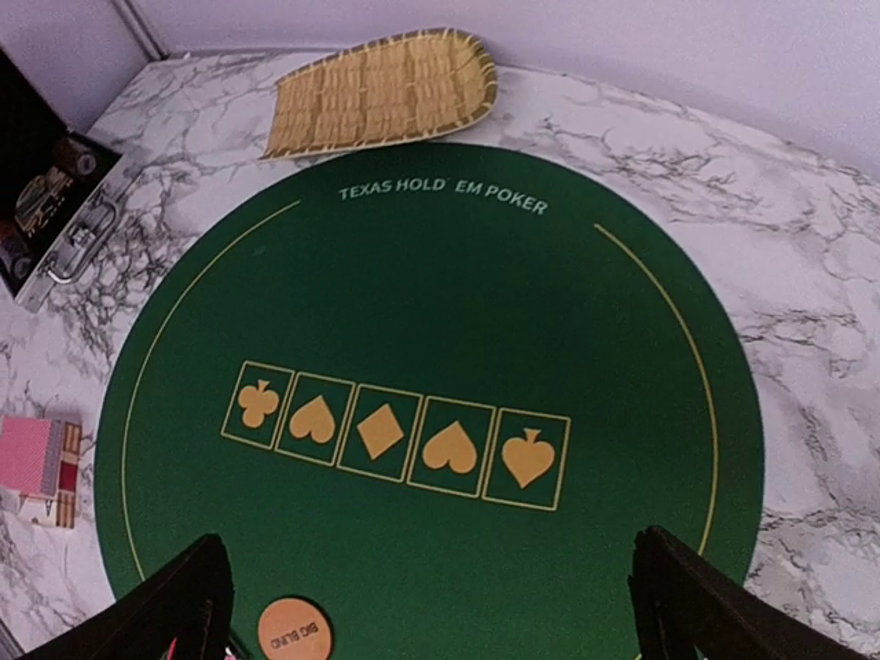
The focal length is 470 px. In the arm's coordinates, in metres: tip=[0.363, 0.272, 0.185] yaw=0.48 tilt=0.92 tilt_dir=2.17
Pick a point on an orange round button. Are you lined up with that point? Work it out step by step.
Orange round button: at (294, 631)
Going straight down, the gripper lands at: (479, 551)
Error right in the picture: about -0.111 m
Error up in the picture: about -0.054 m
Picture right, in the arm's axes = (cos(yaw), sin(yaw)) = (cos(0.48), sin(0.48)) = (0.887, 0.462)
Picture up, in the arm's axes = (-sin(yaw), cos(yaw)) = (-0.462, 0.887)
Move = error right * picture right + error up * picture up = -0.111 * (0.887, 0.462) + (-0.054) * (-0.462, 0.887) = (-0.074, -0.099) m
New position = tip + move = (0.363, 0.272) + (-0.074, -0.099) = (0.289, 0.173) m
Distance to move = sqrt((-0.074)^2 + (-0.099)^2) = 0.124 m
Lined up (within 0.02 m)? 0.124 >= 0.02, so no
